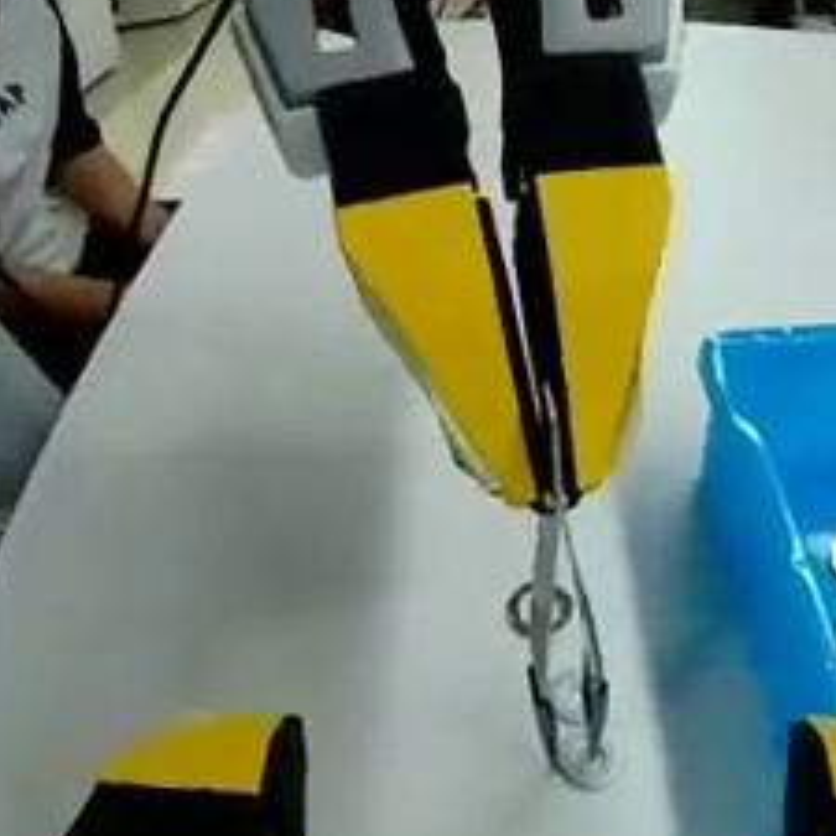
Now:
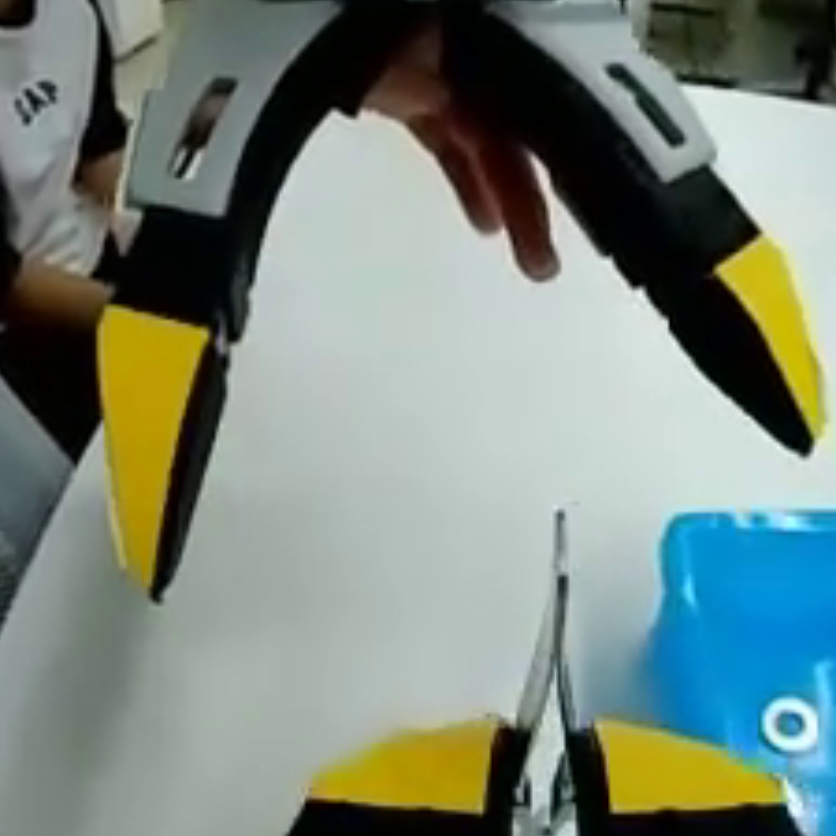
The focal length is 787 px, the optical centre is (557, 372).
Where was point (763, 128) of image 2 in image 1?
[736, 50]
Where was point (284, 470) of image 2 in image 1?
[290, 376]
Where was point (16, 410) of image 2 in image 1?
[10, 349]
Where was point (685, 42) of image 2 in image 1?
hidden
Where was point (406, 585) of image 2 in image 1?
[432, 468]
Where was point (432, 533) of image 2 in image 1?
hidden
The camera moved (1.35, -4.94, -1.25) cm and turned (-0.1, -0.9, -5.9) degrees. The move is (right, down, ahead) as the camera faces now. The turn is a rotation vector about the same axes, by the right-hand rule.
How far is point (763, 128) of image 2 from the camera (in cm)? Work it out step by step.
Same point in image 1: (736, 50)
Lens distortion: too large to triangulate
Depth by eye ≈ 62.6 cm
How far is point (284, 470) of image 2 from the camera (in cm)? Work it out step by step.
Same point in image 1: (290, 376)
Lens distortion: too large to triangulate
Depth by eye ≈ 30.6 cm
